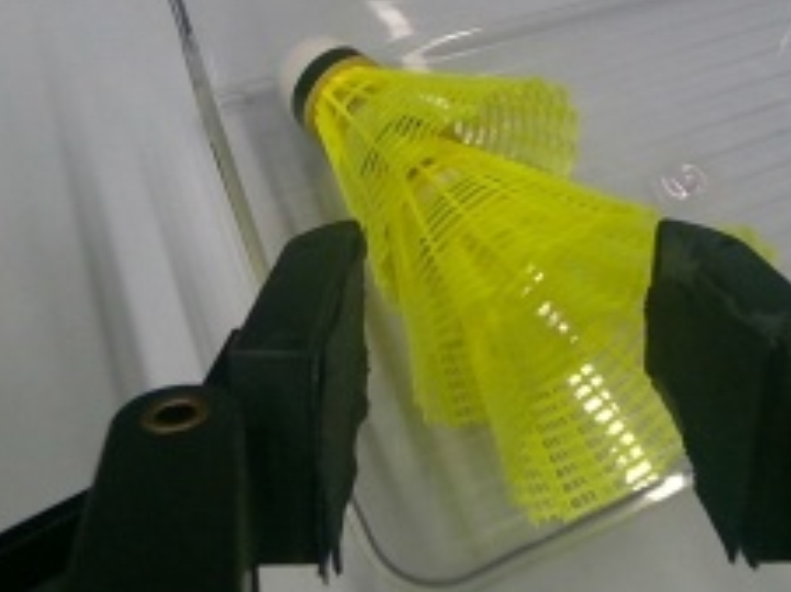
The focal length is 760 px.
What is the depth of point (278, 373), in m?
0.074
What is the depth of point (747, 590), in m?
0.175
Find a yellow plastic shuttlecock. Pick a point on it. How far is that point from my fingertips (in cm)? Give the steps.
Where the fingertips would meet: pixel (502, 289), depth ~ 11.2 cm
Yellow plastic shuttlecock: pixel (509, 253), depth ~ 12.9 cm
Forward = object depth - fingertip depth = 12.9 - 11.2 = 1.7 cm
Right of the fingertips ~ 0.3 cm
Down from the fingertips ~ -0.5 cm
Distance = sqrt(forward**2 + right**2 + down**2) = sqrt(1.7**2 + 0.3**2 + (-0.5)**2) = 1.8 cm
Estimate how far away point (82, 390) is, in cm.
18.1
